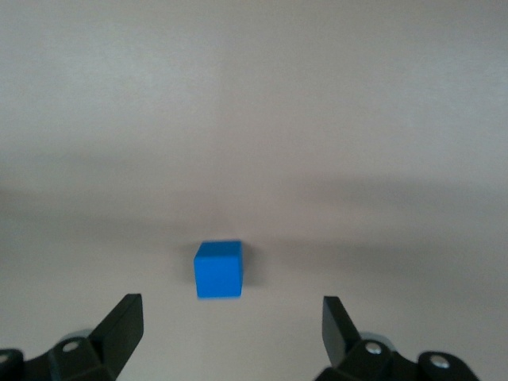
Is the blue block left or right of the robot hand?

The side of the gripper that the blue block is on is the left.

What's the along-axis gap between the gripper tips and the blue block?

The forward offset of the blue block from the gripper's fingertips along the tool axis is 15.7 centimeters.

